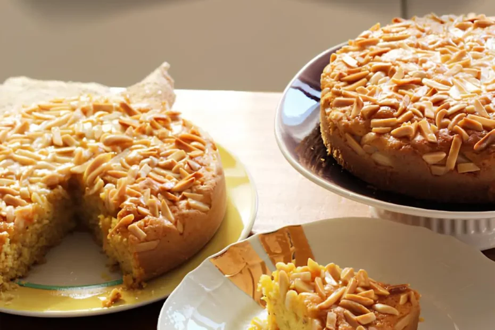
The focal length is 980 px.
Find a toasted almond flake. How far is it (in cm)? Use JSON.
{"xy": [453, 153], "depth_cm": 56.2}
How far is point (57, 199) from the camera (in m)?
0.70
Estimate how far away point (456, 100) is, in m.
0.60
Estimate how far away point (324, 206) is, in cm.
71.6
